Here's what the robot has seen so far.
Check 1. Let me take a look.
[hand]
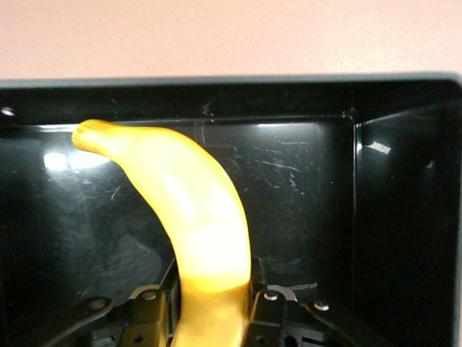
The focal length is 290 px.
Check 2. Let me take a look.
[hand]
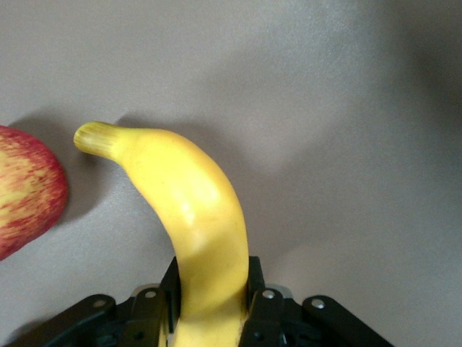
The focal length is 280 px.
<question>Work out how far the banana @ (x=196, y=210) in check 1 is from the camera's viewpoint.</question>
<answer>Approximately 12.3 cm.</answer>
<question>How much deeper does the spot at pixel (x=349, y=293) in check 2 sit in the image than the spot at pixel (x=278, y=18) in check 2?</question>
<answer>Estimated 3.1 cm.</answer>
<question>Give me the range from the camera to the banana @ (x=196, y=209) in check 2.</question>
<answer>That's 13.0 cm.</answer>
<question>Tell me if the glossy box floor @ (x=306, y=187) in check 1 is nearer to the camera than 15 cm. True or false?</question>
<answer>False</answer>
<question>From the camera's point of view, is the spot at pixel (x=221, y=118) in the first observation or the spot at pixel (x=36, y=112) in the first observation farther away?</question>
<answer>The more distant is the spot at pixel (x=221, y=118) in the first observation.</answer>
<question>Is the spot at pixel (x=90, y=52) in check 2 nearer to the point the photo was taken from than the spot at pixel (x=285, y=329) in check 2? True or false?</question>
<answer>False</answer>
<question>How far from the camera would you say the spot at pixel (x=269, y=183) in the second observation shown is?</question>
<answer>That's 17.7 cm.</answer>
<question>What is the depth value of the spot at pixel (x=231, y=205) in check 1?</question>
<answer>Maybe 12.9 cm.</answer>
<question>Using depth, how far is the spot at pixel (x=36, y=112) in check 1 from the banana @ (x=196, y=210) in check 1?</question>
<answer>I'd say 14.0 cm.</answer>
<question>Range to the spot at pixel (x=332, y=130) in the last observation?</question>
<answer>It's about 17.2 cm away.</answer>
